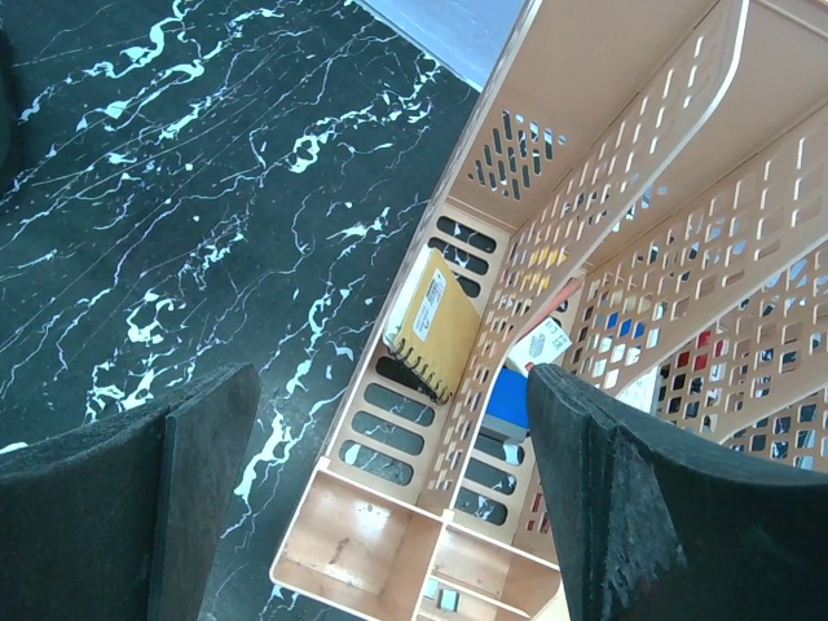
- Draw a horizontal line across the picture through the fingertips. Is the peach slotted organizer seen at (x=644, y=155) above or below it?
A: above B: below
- A: above
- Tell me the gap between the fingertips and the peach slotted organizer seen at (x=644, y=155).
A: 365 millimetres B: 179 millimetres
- B: 179 millimetres
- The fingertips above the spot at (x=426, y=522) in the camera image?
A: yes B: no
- A: yes
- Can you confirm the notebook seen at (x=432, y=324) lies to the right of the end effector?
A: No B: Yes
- B: Yes
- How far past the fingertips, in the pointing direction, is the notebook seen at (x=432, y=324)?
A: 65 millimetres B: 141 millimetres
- B: 141 millimetres
